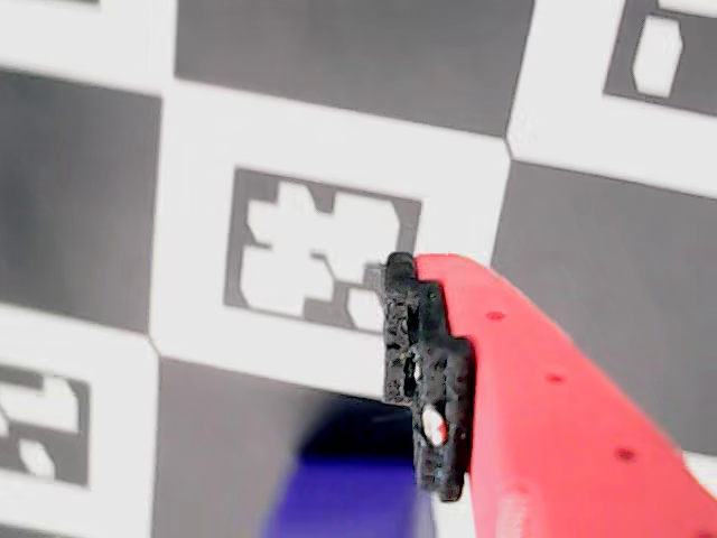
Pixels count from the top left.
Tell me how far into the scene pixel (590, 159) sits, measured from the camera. 13.7 cm
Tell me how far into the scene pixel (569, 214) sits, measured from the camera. 14.3 cm
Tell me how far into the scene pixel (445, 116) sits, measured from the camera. 14.0 cm
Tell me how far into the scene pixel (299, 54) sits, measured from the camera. 13.9 cm
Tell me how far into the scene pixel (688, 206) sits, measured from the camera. 13.7 cm
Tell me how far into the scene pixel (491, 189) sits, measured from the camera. 14.3 cm
